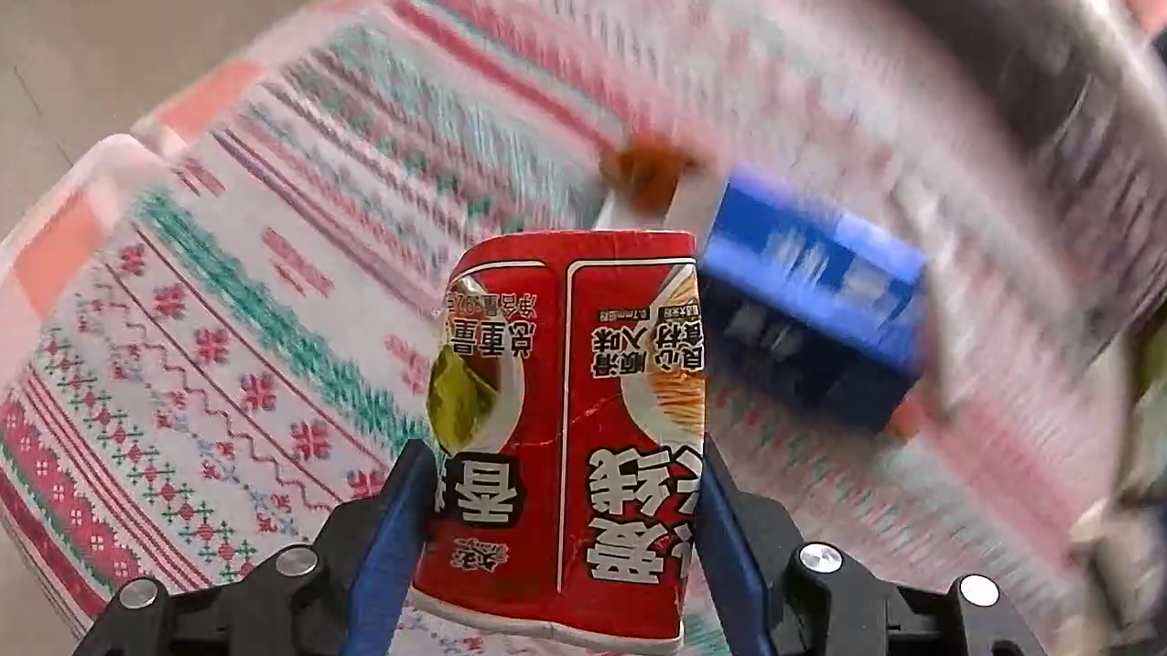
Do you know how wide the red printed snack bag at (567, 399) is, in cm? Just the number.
5.0
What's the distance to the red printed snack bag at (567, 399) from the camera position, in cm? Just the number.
10.0
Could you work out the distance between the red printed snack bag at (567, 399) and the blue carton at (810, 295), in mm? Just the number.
142
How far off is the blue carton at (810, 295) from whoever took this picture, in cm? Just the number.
20.2
